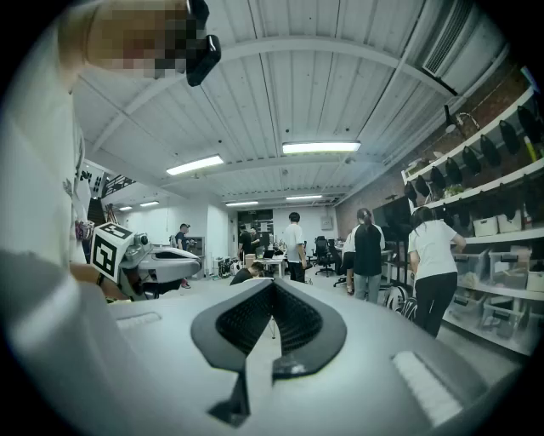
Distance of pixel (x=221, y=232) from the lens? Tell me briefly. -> From the lens, pixel (x=221, y=232) is about 4.53 meters away.
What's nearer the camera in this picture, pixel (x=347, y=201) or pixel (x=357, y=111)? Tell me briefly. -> Looking at pixel (x=347, y=201) and pixel (x=357, y=111), the camera sits closer to pixel (x=357, y=111).
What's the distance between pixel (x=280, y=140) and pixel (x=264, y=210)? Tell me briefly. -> The estimated distance from pixel (x=264, y=210) to pixel (x=280, y=140) is 3.14 meters.
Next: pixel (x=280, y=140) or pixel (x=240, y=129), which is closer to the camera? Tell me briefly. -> Of pixel (x=280, y=140) and pixel (x=240, y=129), the shallower in depth is pixel (x=240, y=129).
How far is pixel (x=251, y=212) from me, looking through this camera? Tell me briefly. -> Pixel (x=251, y=212) sits 4.99 meters from the camera.
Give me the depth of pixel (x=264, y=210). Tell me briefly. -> From where the picture was taken, pixel (x=264, y=210) is about 4.95 meters away.
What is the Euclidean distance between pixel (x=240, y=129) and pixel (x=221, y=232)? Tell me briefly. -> The segment joining pixel (x=240, y=129) and pixel (x=221, y=232) has a length of 3.69 meters.
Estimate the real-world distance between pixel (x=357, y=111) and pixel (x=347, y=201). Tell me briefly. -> The estimated distance from pixel (x=347, y=201) to pixel (x=357, y=111) is 3.70 meters.
